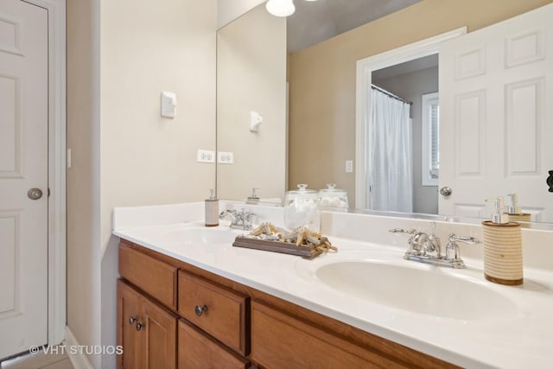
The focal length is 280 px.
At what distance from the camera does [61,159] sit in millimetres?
1698

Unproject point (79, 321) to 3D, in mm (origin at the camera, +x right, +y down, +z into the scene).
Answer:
(-1064, 743, 1525)

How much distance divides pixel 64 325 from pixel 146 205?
1.04m

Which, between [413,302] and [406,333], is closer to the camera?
[406,333]

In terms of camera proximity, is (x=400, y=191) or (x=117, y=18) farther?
(x=117, y=18)

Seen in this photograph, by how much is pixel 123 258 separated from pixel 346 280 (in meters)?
0.99

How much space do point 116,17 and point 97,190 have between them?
79cm

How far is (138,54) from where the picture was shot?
4.43 ft

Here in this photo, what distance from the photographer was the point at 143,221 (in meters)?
1.36

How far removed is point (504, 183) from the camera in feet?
2.67

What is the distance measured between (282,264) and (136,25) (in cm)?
132

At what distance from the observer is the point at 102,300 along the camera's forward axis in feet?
4.23

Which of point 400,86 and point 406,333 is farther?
point 400,86

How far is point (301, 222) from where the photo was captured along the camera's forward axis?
1117mm

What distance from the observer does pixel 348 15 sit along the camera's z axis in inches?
46.4

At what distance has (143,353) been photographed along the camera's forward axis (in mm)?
1075

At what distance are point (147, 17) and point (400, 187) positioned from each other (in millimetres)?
1413

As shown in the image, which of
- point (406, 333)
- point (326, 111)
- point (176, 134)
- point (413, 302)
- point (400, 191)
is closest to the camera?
point (406, 333)

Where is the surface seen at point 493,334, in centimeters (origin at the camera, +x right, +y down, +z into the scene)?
(32, 22, 41)

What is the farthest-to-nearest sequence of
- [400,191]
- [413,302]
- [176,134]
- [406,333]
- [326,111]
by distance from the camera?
[176,134] > [326,111] > [400,191] > [413,302] > [406,333]

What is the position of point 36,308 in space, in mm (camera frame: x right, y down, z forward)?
(-1389, 721, 1633)

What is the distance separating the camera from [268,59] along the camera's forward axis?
1.56 meters

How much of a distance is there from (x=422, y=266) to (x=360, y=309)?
360 millimetres
